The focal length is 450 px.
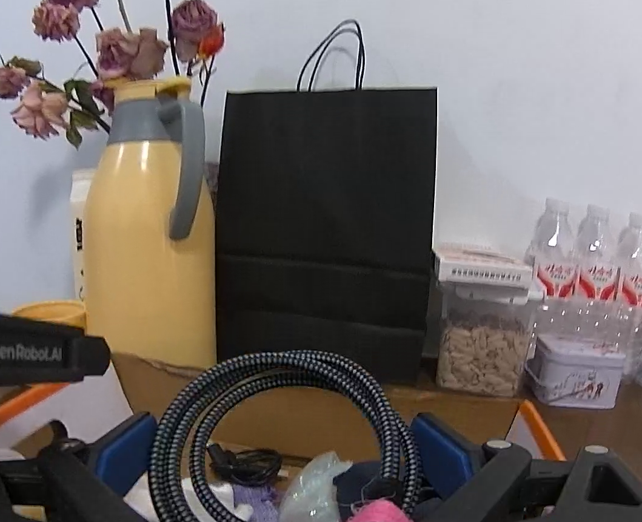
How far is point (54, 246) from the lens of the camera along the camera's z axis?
72.5 centimetres

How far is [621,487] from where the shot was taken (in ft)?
0.221

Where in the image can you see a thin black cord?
(247, 459)

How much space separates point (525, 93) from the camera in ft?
1.758

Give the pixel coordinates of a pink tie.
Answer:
(375,520)

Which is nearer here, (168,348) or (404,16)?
(168,348)

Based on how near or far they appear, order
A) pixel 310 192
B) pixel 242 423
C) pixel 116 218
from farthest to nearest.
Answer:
pixel 310 192
pixel 116 218
pixel 242 423

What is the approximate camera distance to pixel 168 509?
0.097m

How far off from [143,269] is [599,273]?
1.732 ft

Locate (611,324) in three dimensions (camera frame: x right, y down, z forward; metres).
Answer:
(0.377, 0.070, 0.491)

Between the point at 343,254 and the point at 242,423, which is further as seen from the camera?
the point at 343,254

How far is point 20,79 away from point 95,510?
672 mm

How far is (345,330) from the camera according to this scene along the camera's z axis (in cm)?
50.3

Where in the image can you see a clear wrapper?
(314, 492)

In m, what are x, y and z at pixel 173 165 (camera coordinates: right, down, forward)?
(-0.137, -0.093, 0.405)

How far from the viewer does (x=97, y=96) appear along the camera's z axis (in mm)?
445

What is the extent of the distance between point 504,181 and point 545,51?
202mm

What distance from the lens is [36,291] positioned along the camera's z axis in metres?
0.749

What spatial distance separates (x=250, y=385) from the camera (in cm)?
13.2

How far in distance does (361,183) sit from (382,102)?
95mm

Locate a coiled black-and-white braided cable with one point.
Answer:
(170,456)
